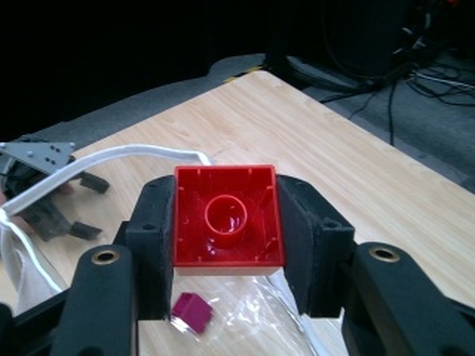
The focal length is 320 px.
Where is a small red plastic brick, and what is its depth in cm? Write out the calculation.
Position in the image: (192, 310)
Edge pixels: (178, 301), (207, 321)
Size in the image = sqrt((207 - 178)**2 + (321 - 301)**2) = 35 px
Physical size ~ 3.8 cm
Distance from the camera = focal length * physical size / size in the image = 320 * 3.8 / 35 = 34.7 cm
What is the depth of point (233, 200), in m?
0.10
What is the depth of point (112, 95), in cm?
145.2
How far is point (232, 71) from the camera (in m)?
1.69
